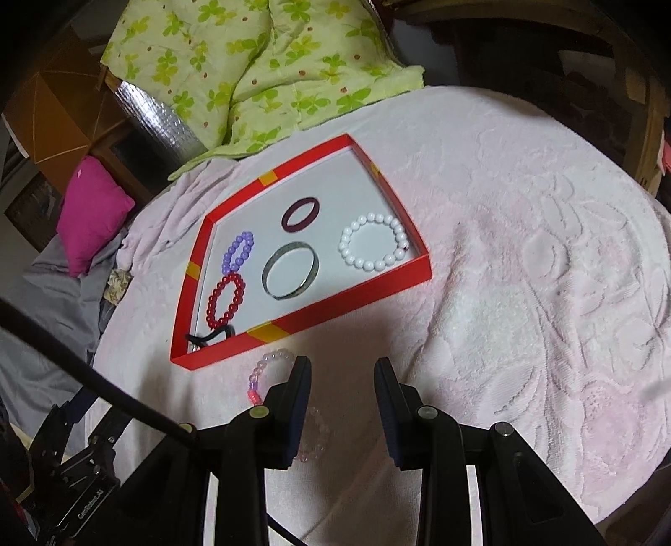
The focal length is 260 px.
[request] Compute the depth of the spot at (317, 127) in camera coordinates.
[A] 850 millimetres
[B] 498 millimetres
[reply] [B] 498 millimetres
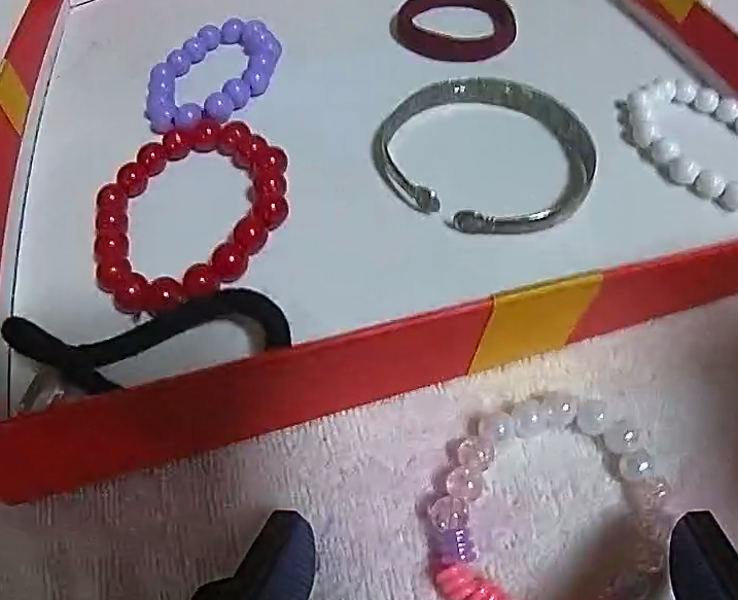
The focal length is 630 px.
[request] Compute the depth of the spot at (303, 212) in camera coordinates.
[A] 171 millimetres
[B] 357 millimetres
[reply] [A] 171 millimetres
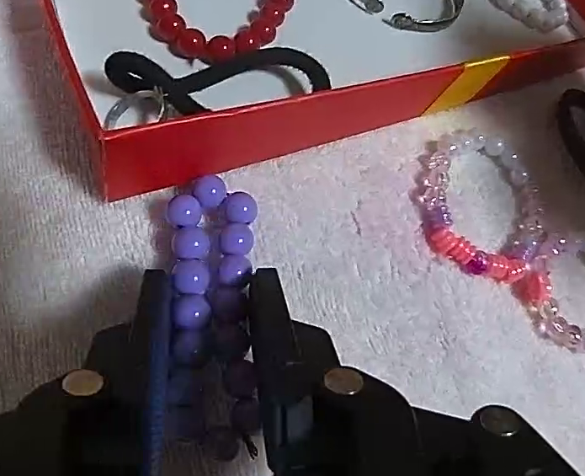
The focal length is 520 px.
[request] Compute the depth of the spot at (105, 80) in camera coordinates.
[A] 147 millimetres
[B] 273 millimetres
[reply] [A] 147 millimetres
